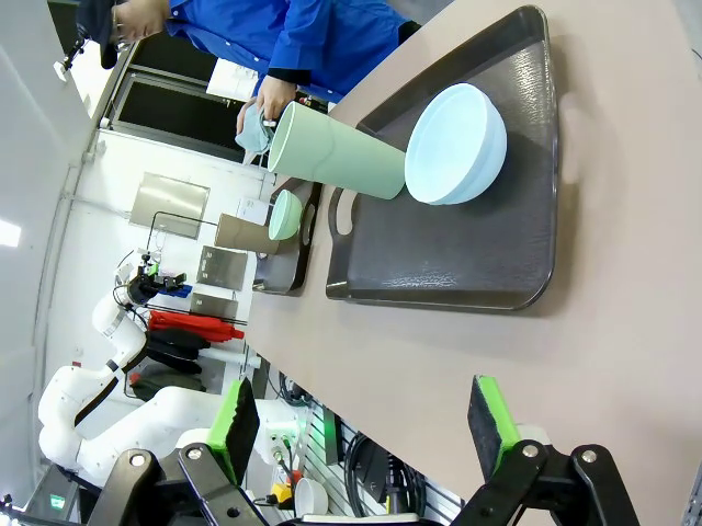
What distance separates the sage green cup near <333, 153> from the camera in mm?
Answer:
429 mm
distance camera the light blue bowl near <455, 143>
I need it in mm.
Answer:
315 mm
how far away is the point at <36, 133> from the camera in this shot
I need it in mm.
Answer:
2329 mm
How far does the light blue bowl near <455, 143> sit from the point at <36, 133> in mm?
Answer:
3487 mm
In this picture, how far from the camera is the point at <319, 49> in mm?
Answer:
767 mm
